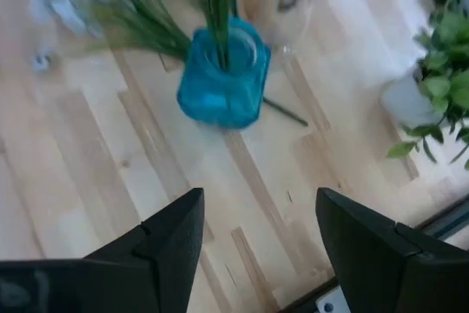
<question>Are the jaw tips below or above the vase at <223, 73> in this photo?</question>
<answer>below</answer>
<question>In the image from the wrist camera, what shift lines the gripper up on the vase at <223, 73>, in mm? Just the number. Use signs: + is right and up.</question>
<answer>-23, 38</answer>
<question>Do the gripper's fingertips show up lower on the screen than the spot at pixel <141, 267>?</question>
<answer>no</answer>
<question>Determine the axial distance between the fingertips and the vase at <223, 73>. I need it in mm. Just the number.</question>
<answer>116</answer>
